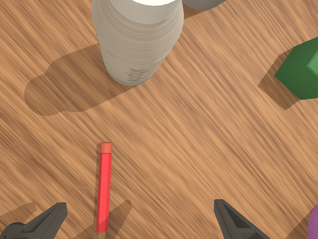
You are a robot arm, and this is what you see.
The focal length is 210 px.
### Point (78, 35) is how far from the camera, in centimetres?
Close to 16.9 cm.

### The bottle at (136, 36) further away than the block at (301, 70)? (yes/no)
no

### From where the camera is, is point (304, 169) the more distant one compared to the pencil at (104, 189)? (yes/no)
yes

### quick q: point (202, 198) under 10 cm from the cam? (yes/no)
no

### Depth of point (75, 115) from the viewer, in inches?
Depth: 6.6 in.

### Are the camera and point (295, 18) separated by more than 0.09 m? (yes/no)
yes

